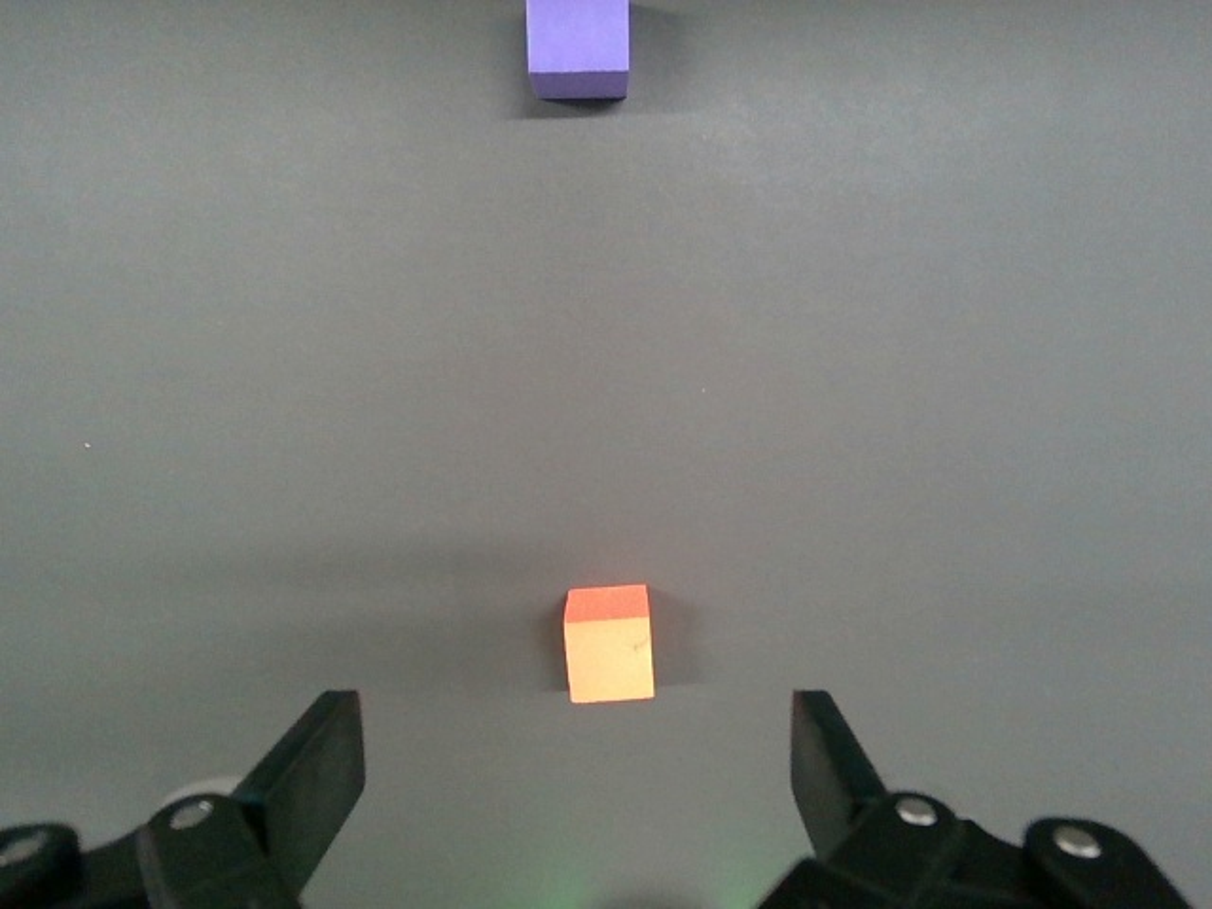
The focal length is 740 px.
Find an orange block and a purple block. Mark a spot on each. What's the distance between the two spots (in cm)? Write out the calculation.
Orange block: pixel (606, 646), depth ≈ 52.0 cm
Purple block: pixel (578, 46), depth ≈ 43.7 cm
Offset in the image plane ≈ 38.1 cm
Depth offset = 52.0 - 43.7 = 8.3 cm
Total distance = √(offset in the image plane² + depth offset²) = √(38.1² + 8.3²) = 39.0 cm
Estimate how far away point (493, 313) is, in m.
0.528
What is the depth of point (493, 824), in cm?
61.5
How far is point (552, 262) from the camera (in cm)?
52.1
